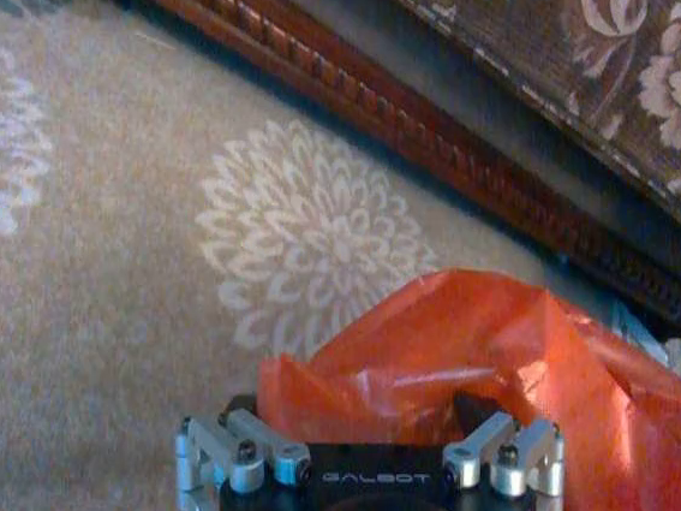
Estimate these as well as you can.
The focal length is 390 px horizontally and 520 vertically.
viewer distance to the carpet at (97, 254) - 43.1 cm.
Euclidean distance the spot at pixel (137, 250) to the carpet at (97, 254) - 4.0 cm.
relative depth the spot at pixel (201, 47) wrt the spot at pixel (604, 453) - 50.1 cm.
